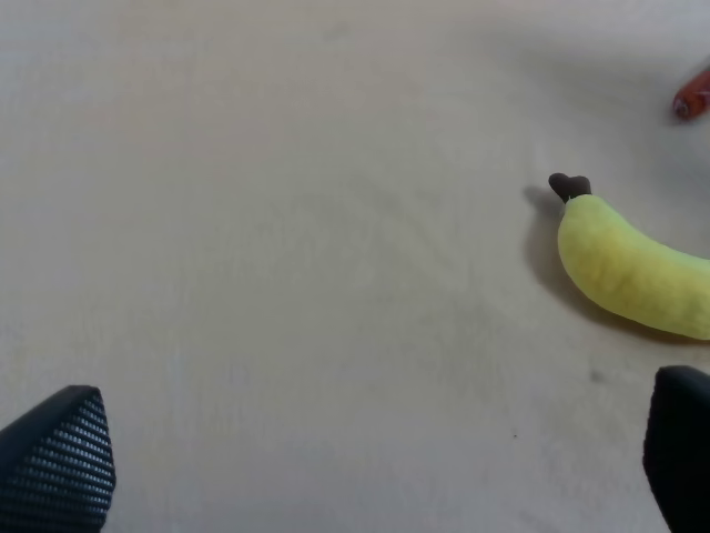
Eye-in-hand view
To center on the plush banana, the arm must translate right.
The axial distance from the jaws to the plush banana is 25.1 cm.
